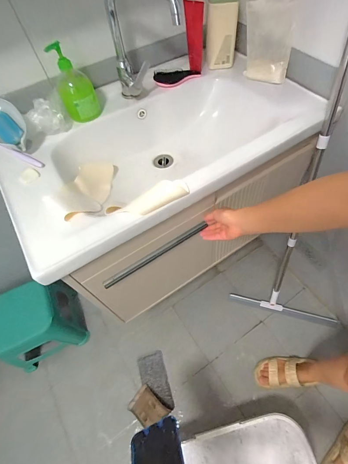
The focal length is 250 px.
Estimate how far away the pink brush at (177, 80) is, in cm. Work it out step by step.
Edge pixels: (153, 78), (201, 75)
Real span across the line of sight ≈ 13.9 cm
Span in the image = √((201 - 153)² + (78 - 75)²) = 48 px
Distance = focal length × real span / span in the image = 250 × 13.9 / 48 = 72.4 cm
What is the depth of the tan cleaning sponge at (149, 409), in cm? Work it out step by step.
Edge pixels: (140, 387), (168, 415)
Real span across the line of sight ≈ 14.8 cm
Span in the image = √((168 - 140)² + (415 - 387)²) = 40 px
Distance = focal length × real span / span in the image = 250 × 14.8 / 40 = 92.5 cm
